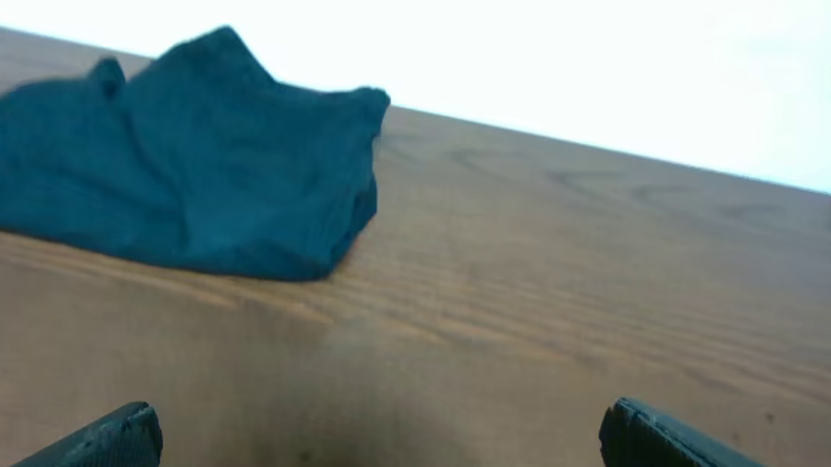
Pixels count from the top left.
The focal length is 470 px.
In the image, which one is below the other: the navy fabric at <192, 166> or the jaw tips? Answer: In the image, the jaw tips are below the navy fabric at <192, 166>.
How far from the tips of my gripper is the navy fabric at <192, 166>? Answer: It measures 291 mm.
